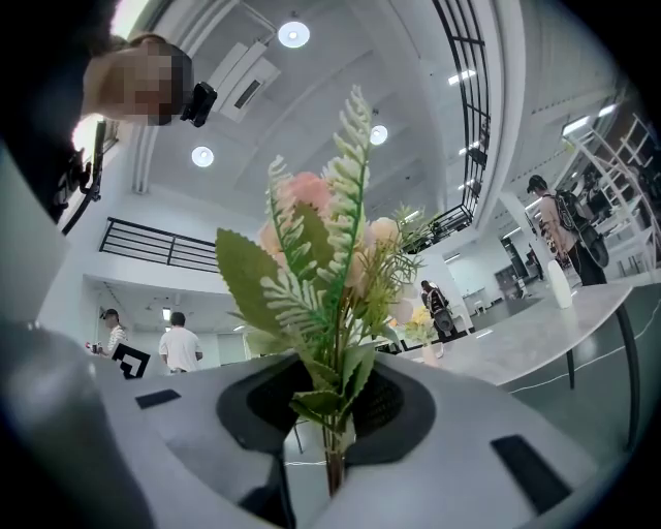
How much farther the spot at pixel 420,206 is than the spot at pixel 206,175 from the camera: 3.4 m.
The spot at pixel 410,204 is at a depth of 6.7 m.
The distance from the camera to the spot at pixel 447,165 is 4.8 m.
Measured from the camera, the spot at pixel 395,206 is 6.8 m away.
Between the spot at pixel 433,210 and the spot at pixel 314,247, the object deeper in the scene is the spot at pixel 433,210.
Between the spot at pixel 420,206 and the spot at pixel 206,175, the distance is 8.8 m.
